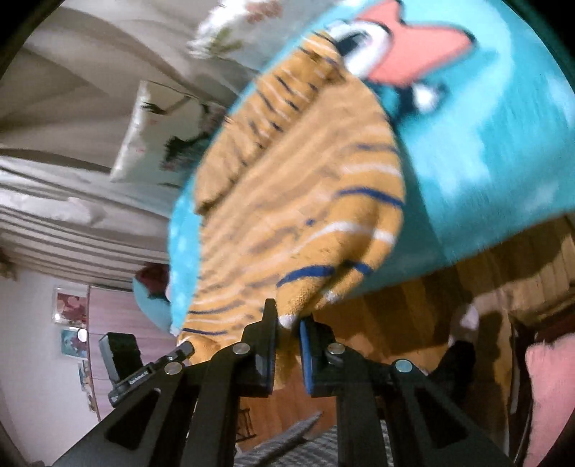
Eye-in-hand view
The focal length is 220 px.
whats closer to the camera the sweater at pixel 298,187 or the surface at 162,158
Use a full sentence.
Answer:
Depth-wise, of the sweater at pixel 298,187 and the surface at 162,158, the nearer is the sweater at pixel 298,187.
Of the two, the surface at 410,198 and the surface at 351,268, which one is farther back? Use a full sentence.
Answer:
Measured from the camera, the farther of the surface at 410,198 and the surface at 351,268 is the surface at 410,198.
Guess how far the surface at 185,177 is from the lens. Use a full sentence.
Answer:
The surface at 185,177 has a depth from the camera of 71.1 centimeters.
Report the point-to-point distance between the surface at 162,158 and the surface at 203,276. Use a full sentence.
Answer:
Taking depth into account, the surface at 162,158 and the surface at 203,276 are 40.9 centimeters apart.
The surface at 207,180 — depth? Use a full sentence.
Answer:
Seen from the camera, the surface at 207,180 lies at a depth of 44.1 centimeters.
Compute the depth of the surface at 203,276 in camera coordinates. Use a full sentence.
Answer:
The surface at 203,276 appears at a camera distance of 39.8 centimeters.
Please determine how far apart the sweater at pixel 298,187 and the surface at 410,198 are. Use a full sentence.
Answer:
As the crow flies, the sweater at pixel 298,187 to the surface at 410,198 is 12.7 centimeters.
